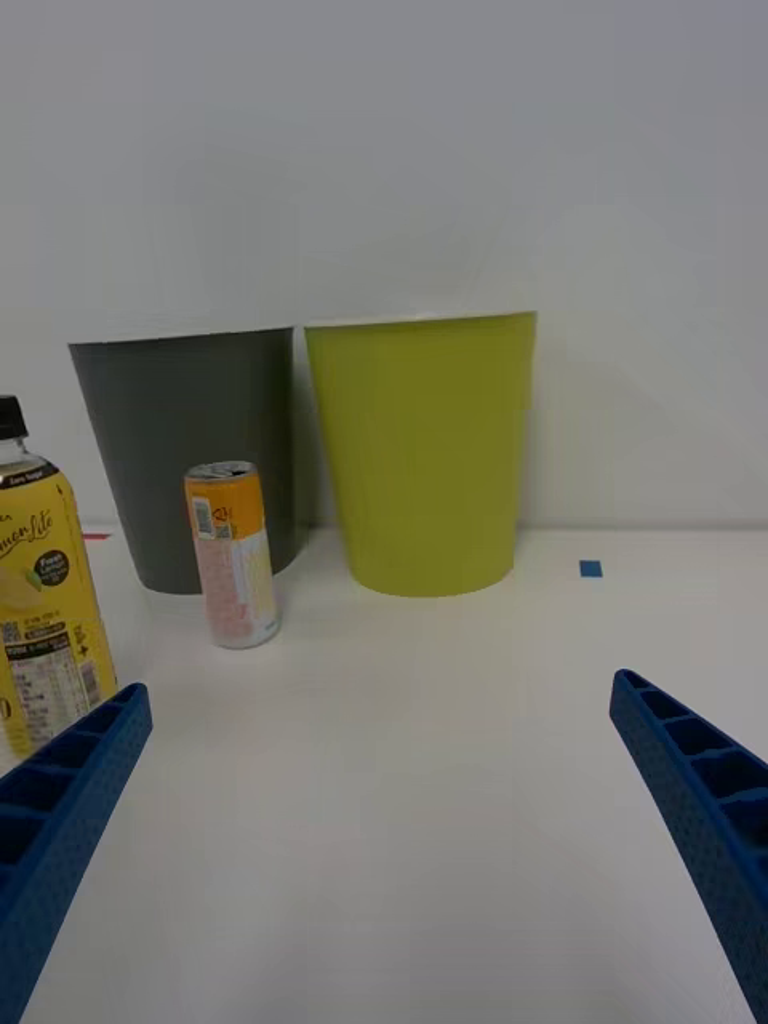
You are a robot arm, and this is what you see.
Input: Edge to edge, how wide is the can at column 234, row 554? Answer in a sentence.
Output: The can at column 234, row 554 is approximately 5.1 cm in width.
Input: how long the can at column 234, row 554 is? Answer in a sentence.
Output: The physical length of the can at column 234, row 554 comes to roughly 14.0 cm.
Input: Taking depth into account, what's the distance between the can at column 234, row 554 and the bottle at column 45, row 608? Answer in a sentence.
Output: From the can at column 234, row 554 to the bottle at column 45, row 608 it is 13.4 cm.
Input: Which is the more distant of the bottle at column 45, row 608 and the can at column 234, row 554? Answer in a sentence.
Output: Of the bottle at column 45, row 608 and the can at column 234, row 554, the more remote from the camera is the can.
